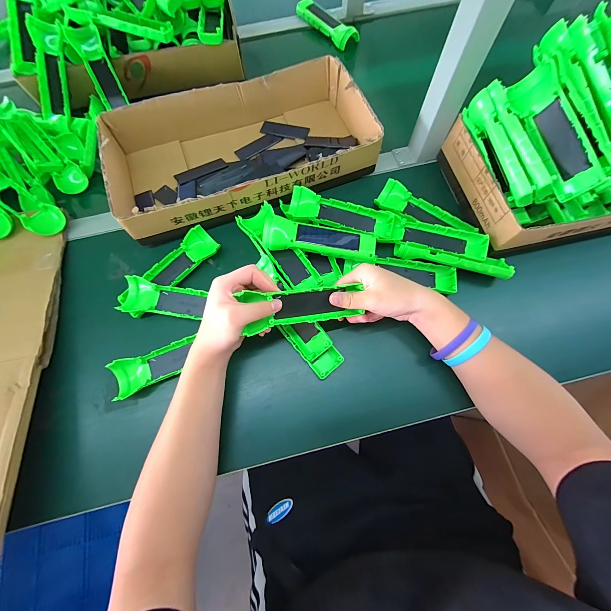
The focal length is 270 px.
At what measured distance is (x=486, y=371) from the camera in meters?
0.328

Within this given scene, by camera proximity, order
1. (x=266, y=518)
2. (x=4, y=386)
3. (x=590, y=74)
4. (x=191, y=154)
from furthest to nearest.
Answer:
(x=191, y=154)
(x=266, y=518)
(x=4, y=386)
(x=590, y=74)

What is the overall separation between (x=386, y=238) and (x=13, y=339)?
546 millimetres

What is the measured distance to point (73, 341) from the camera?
1.328 ft

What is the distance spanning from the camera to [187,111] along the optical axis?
47.7 centimetres

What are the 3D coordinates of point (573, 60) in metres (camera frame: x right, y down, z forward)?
(0.315, -0.289, 0.318)

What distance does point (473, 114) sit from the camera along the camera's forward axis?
383 millimetres

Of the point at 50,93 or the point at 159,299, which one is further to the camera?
the point at 50,93

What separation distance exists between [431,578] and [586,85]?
1.888ft

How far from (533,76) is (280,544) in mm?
723

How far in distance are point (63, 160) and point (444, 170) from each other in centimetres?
66.3

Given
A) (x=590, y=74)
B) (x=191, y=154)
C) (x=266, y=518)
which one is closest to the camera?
(x=590, y=74)

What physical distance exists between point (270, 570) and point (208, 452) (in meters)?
0.240

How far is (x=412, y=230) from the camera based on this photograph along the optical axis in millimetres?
420

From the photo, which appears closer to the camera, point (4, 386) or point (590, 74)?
point (590, 74)

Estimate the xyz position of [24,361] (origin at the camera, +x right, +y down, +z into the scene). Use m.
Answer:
(-0.373, 0.074, 0.358)

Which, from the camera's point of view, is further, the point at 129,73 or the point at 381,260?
the point at 129,73

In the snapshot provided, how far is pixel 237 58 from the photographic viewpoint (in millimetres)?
536

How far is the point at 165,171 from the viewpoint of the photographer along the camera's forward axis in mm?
481

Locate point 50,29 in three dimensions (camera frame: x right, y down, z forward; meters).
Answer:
(-0.447, -0.485, 0.474)

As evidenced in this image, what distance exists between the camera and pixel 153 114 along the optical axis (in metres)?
0.463

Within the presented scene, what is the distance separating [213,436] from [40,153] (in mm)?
598

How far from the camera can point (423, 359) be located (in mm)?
374
